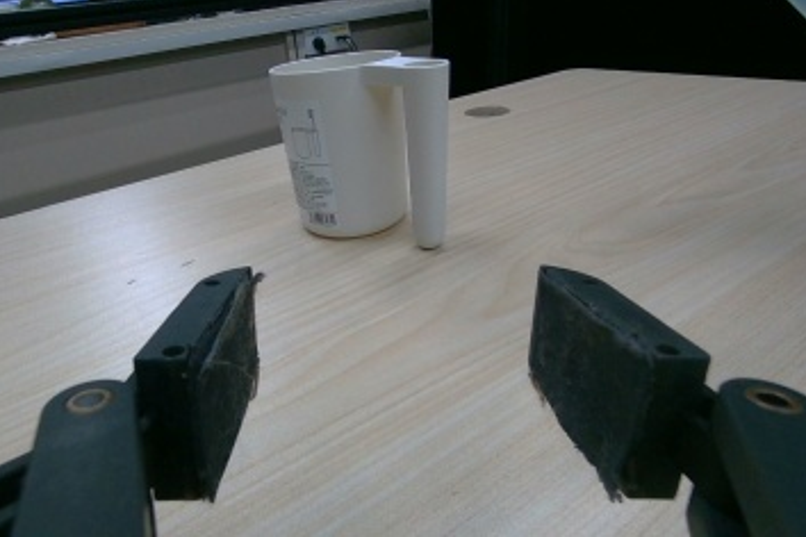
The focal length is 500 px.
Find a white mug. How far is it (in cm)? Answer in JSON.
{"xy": [363, 98], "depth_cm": 25.5}
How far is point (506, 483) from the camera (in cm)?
14.7
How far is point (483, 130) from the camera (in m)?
0.476
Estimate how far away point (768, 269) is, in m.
0.226
